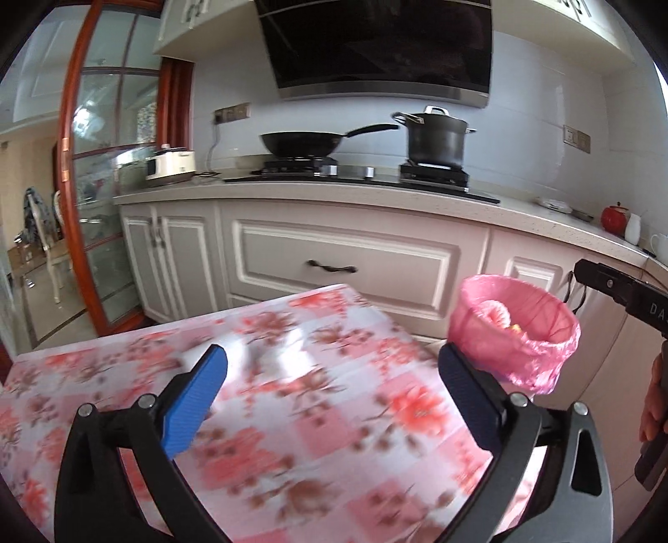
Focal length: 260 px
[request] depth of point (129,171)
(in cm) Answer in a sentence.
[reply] It's 106.7 cm away.
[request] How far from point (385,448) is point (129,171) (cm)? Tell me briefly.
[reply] Best guess: 169.6 cm.
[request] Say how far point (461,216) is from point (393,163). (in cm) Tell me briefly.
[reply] Roughly 64.3 cm in a straight line.
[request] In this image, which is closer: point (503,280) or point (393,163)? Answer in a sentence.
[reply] It's point (503,280).
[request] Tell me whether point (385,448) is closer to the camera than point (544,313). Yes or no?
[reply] yes
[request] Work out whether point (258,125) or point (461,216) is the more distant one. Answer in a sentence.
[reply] Point (258,125) is further away.
